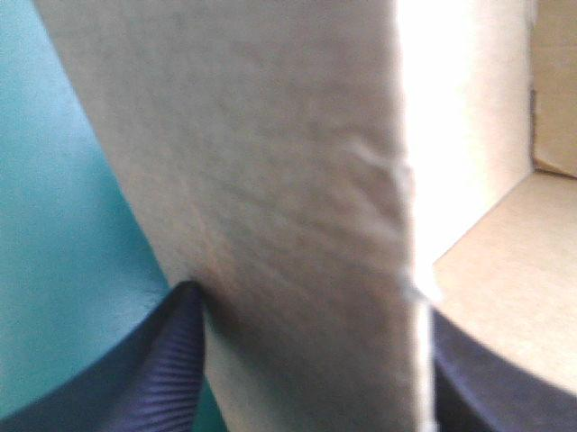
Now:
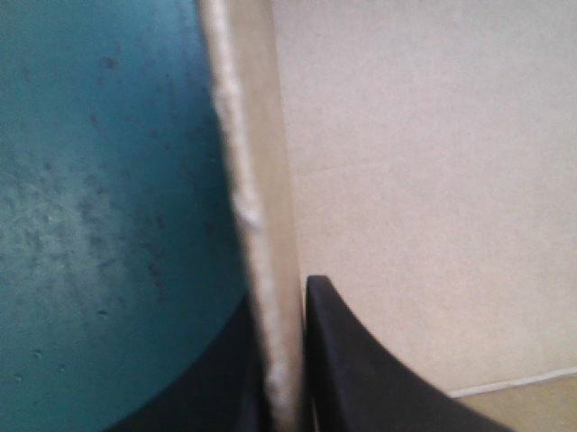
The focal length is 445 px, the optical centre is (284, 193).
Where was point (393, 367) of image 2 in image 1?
on the gripper
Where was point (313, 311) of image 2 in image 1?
on the gripper
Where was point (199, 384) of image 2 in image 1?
on the gripper
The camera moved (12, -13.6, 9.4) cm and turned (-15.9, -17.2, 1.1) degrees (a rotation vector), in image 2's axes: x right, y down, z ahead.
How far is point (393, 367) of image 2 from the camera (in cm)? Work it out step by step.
Match in image 1: it moves with the camera, so can't triangulate
Depth: about 7.5 cm
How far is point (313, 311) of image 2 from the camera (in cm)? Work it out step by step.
Match in image 1: it moves with the camera, so can't triangulate
Depth: about 9.7 cm
